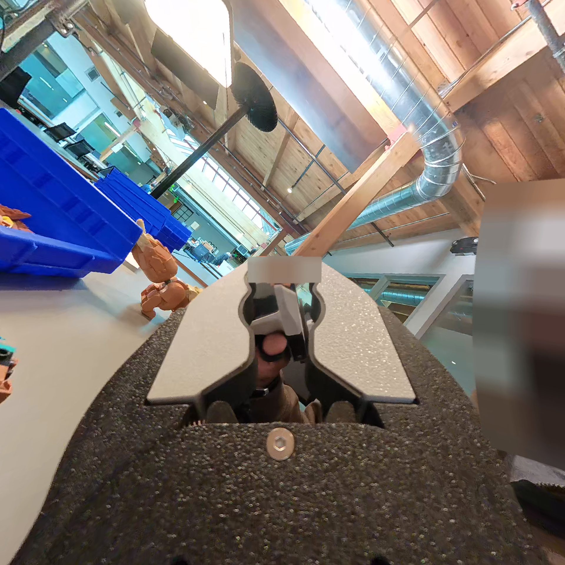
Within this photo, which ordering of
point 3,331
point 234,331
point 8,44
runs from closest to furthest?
point 234,331, point 3,331, point 8,44

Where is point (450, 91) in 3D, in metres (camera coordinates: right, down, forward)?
(1.309, -1.485, 1.848)

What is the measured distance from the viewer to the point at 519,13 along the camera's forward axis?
1541 mm

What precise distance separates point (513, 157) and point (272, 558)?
10.407 feet

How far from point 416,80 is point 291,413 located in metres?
2.145

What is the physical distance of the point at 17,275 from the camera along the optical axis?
23.4cm

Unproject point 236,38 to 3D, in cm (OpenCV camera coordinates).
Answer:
(-37.5, -197.4, 191.9)

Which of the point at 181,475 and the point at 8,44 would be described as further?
the point at 8,44

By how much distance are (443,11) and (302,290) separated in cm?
271.3

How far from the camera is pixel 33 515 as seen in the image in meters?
0.109

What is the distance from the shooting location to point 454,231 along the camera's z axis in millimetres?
2858

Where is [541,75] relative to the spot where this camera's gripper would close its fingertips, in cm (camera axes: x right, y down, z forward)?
(181.2, -143.6, 151.1)

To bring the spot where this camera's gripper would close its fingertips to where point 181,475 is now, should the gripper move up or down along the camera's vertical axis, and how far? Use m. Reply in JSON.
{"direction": "down", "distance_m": 0.046}

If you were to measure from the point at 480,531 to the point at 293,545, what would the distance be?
0.031 meters

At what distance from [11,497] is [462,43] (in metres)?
2.988

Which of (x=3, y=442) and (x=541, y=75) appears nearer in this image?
(x=3, y=442)

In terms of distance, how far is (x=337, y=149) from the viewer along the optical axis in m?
2.156

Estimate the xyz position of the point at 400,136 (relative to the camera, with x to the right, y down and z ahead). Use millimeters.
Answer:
(1034, -1286, 2086)

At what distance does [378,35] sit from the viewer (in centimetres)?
150.6

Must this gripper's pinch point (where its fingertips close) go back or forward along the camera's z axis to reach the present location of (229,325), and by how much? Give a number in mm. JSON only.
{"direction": "back", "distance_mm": 59}

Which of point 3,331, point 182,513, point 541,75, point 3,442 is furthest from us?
point 541,75

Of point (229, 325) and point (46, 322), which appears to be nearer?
point (229, 325)

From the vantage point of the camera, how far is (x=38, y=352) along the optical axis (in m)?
0.181

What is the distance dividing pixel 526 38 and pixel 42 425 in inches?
96.09

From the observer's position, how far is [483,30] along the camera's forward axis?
1700 millimetres

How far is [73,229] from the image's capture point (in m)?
0.328

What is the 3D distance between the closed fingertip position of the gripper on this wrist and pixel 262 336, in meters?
0.120
